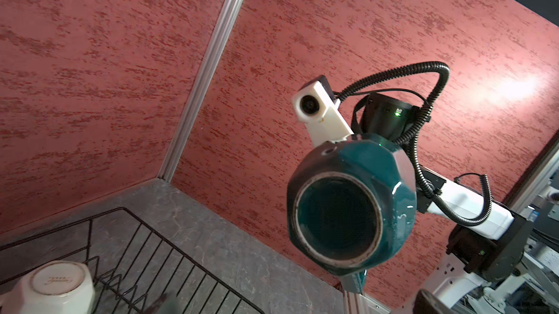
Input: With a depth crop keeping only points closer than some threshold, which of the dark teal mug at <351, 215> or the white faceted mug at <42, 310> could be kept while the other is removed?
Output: the dark teal mug
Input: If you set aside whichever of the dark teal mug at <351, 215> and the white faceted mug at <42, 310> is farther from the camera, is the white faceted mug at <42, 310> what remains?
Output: no
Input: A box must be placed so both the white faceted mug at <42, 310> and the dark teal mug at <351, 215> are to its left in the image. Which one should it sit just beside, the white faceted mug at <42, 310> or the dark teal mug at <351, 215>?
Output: the dark teal mug
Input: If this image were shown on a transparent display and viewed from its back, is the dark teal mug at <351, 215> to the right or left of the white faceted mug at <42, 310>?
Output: left
